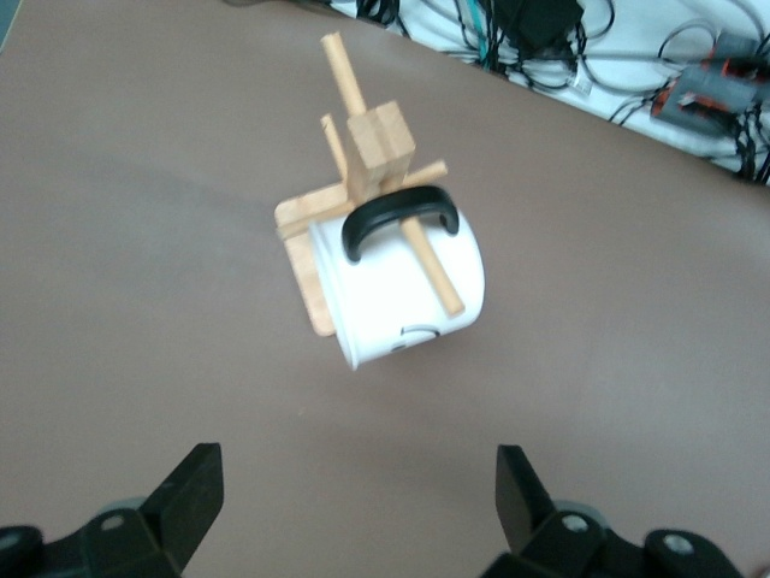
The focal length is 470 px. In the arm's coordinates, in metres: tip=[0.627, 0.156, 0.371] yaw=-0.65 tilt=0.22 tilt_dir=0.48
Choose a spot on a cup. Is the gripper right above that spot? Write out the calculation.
Cup: pixel (403, 290)
Where the gripper would land: (350, 384)
Offset right in the image ~ 0.026 m
Offset up in the image ~ 0.073 m
Image right, in the arm's axes = (cos(yaw), sin(yaw)) = (cos(-0.65), sin(-0.65)) = (0.796, -0.605)
Image up, in the arm's axes = (-sin(yaw), cos(yaw)) = (0.605, 0.796)
Move = offset right * image right + offset up * image up = 0.026 * (0.796, -0.605) + 0.073 * (0.605, 0.796) = (0.065, 0.042) m
Goal = tip + move = (0.627, 0.156) + (0.065, 0.042) = (0.692, 0.198) m
Distance to move = sqrt(0.065**2 + 0.042**2) = 0.077 m
Lined up (within 0.02 m)? 0.077 >= 0.02, so no
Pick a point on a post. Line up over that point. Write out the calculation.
Post: pixel (374, 145)
Where the gripper would land: (350, 384)
Offset right in the image ~ 0.009 m
Offset up in the image ~ 0.135 m
Image right, in the arm's axes = (cos(yaw), sin(yaw)) = (cos(-0.65), sin(-0.65)) = (0.796, -0.605)
Image up, in the arm's axes = (-sin(yaw), cos(yaw)) = (0.605, 0.796)
Move = offset right * image right + offset up * image up = 0.009 * (0.796, -0.605) + 0.135 * (0.605, 0.796) = (0.089, 0.102) m
Goal = tip + move = (0.627, 0.156) + (0.089, 0.102) = (0.716, 0.258) m
Distance to move = sqrt(0.089**2 + 0.102**2) = 0.135 m
Already lined up (within 0.02 m)? 0.135 >= 0.02, so no
